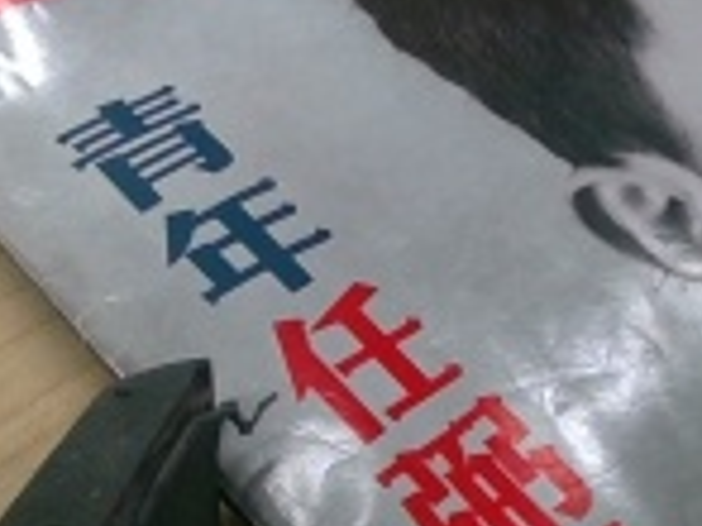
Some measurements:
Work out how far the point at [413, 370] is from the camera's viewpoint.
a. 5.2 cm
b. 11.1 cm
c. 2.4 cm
b.
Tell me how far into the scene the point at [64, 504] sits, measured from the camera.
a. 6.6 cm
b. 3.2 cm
a.
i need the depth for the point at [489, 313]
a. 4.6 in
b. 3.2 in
a.
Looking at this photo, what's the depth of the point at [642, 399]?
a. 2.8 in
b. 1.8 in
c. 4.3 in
c.
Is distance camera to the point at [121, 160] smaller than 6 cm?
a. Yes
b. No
b.
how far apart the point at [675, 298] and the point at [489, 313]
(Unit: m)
0.022 m
